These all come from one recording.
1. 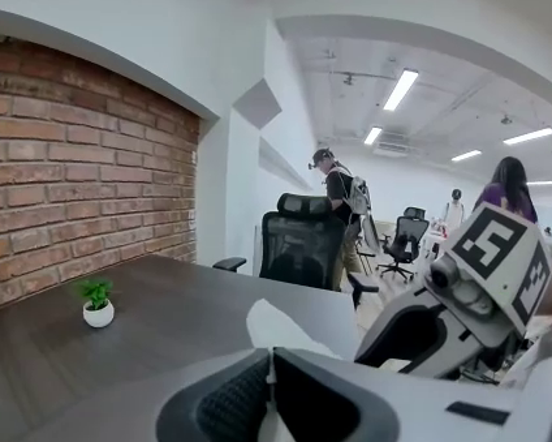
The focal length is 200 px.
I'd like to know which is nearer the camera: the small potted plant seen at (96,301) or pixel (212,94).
The small potted plant seen at (96,301)
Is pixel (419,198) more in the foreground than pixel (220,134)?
No
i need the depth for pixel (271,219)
1277 millimeters
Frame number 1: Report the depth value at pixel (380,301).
2102 millimeters
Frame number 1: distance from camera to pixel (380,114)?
4099 millimeters
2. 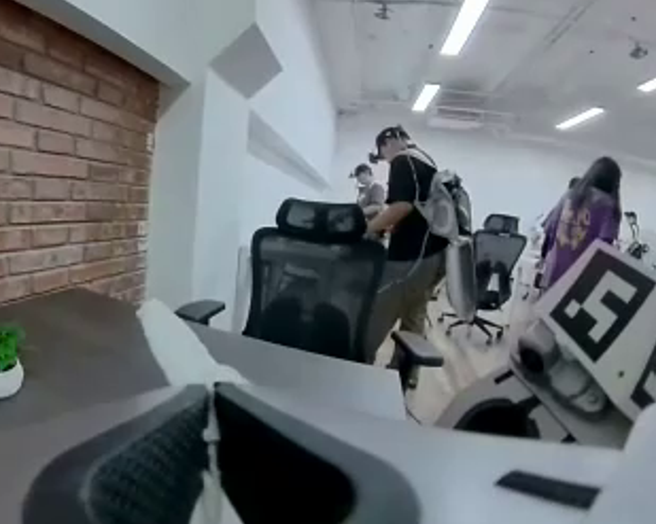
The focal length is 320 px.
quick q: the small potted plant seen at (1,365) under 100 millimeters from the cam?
No
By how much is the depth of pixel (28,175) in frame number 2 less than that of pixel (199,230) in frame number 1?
583 millimeters
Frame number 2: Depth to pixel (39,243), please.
532 millimeters
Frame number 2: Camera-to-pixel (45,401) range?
279 millimeters
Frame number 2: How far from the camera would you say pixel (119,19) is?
515 millimeters
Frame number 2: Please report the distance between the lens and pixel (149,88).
855 millimeters
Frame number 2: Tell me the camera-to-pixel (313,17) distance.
3052 millimeters
